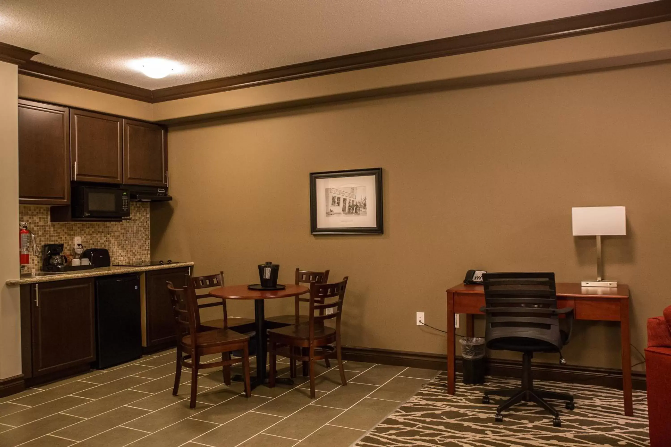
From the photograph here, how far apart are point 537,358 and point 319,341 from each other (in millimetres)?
1766

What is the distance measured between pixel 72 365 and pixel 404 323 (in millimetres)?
2902

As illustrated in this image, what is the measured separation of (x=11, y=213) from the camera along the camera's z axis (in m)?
4.20

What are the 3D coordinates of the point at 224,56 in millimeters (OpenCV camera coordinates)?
(-980, -1472, 4652)

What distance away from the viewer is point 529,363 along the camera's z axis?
352 cm

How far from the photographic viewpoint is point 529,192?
4270mm

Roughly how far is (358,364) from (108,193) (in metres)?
2.96

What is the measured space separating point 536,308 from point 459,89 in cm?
205

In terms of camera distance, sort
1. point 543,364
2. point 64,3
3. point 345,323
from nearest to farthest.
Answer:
point 64,3
point 543,364
point 345,323

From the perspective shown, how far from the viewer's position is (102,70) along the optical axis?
16.4ft

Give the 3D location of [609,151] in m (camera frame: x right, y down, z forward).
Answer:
(2.08, -0.54, 4.02)

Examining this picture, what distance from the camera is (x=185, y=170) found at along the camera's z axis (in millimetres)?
5926

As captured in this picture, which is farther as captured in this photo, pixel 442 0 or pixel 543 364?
pixel 543 364

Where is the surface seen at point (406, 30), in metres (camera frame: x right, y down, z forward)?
(0.55, -1.50, 4.11)

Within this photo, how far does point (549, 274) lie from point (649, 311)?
3.80ft

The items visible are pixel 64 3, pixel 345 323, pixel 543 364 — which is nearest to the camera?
pixel 64 3

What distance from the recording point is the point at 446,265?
4.57m

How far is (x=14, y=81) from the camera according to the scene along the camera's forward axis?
13.9 ft

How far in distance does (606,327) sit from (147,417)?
338cm

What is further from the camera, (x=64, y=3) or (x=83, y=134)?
(x=83, y=134)

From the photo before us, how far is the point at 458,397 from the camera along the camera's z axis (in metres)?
3.80

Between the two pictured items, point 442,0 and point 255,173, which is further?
point 255,173

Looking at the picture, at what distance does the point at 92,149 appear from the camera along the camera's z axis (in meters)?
5.12
